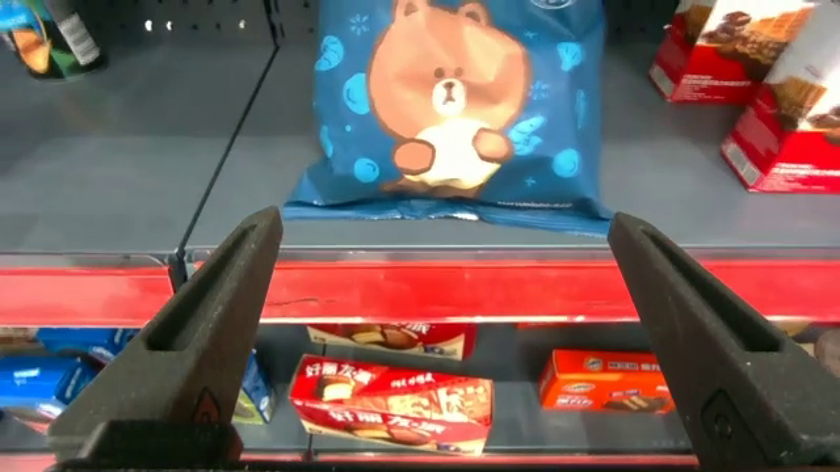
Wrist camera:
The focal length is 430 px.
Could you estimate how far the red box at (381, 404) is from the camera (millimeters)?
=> It's 462 millimeters away.
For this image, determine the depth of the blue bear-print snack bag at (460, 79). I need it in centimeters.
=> Looks like 19.4 centimeters.
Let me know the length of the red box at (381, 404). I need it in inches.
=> I'd put the red box at (381, 404) at 8.7 inches.
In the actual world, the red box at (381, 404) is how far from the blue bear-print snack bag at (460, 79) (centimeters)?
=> Best guess: 37.2 centimeters.
